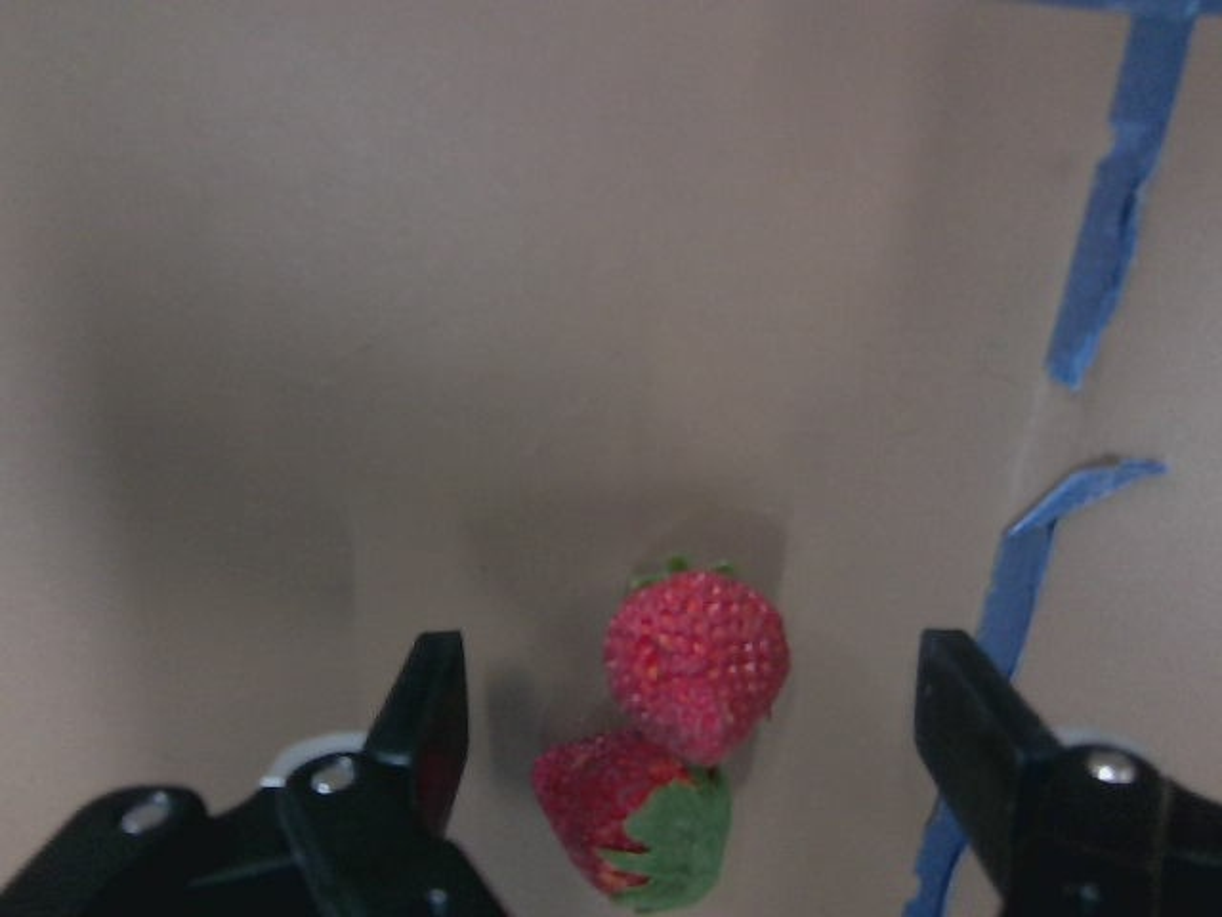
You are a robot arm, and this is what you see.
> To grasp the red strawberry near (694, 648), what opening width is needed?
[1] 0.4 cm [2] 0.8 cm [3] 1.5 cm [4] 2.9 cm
[4]
